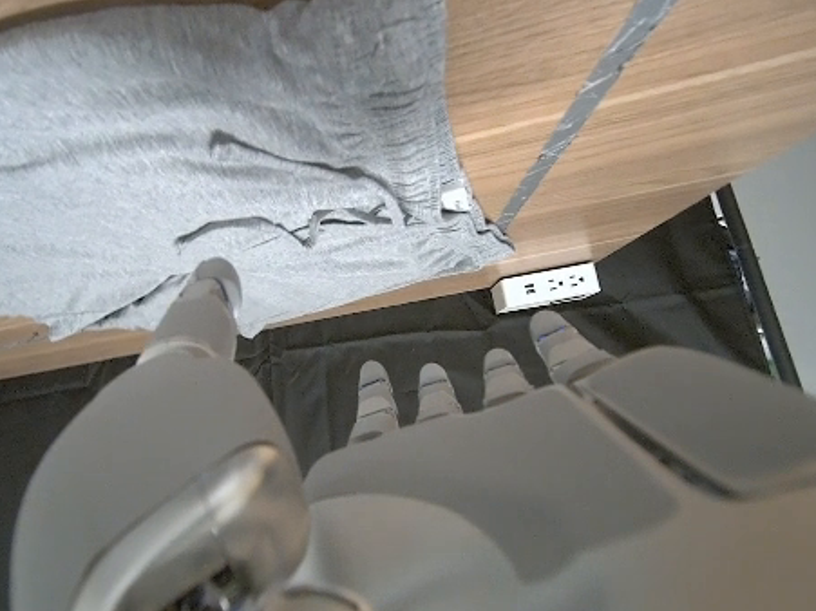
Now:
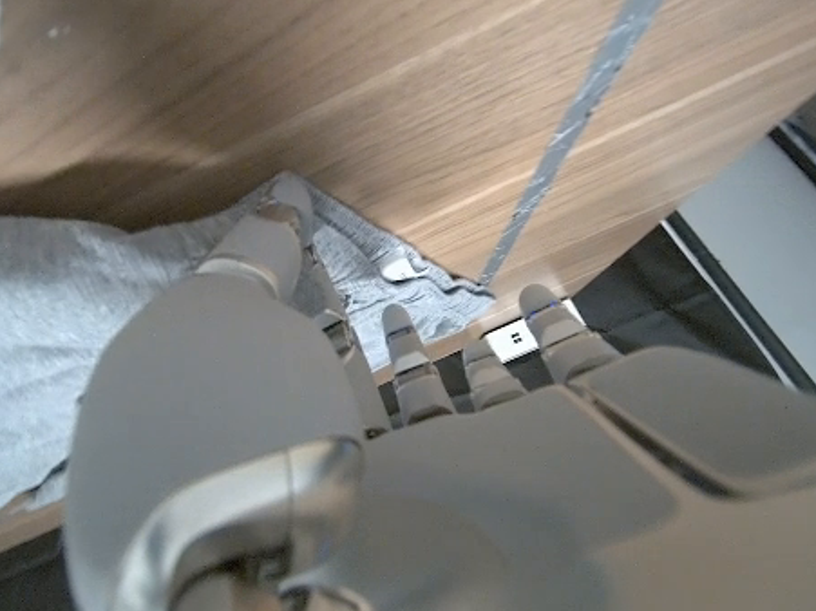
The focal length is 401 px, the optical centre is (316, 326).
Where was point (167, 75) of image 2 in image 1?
out of view
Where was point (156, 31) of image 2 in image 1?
out of view
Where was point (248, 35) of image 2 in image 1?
out of view
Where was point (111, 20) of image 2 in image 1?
out of view
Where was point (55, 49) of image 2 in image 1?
out of view
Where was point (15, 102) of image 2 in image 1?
out of view
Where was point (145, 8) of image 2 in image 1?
out of view
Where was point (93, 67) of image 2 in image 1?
out of view
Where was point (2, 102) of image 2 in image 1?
out of view
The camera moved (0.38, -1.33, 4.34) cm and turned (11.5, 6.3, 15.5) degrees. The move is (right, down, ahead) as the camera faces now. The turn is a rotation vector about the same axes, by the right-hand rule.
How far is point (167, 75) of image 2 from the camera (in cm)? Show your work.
Same point in image 1: out of view, so can't triangulate
Depth by eye ≈ 11.7 cm
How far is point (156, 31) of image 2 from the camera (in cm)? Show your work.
Same point in image 1: out of view, so can't triangulate
Depth by eye ≈ 10.6 cm
